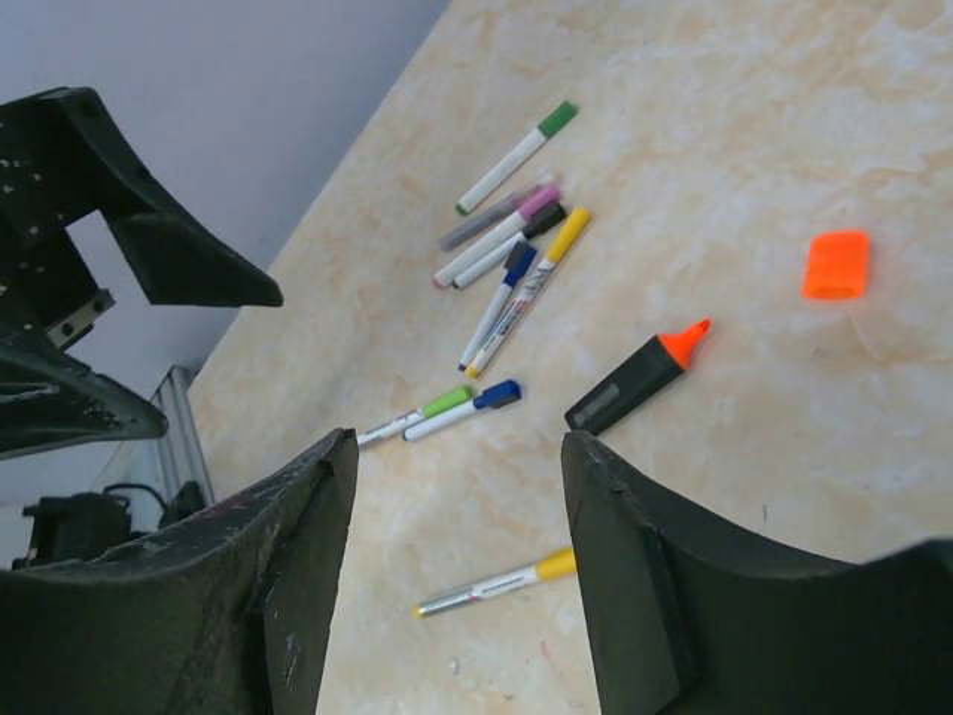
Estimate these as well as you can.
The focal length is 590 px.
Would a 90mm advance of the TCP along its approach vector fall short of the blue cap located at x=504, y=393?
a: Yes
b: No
a: Yes
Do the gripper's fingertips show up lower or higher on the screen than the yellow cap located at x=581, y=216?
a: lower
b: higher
a: lower
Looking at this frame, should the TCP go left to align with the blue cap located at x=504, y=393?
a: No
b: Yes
a: No
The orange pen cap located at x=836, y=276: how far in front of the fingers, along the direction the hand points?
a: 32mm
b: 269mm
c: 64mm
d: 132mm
d: 132mm
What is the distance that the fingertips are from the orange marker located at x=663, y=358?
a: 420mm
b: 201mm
b: 201mm
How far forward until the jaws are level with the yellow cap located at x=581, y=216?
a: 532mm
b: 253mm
b: 253mm
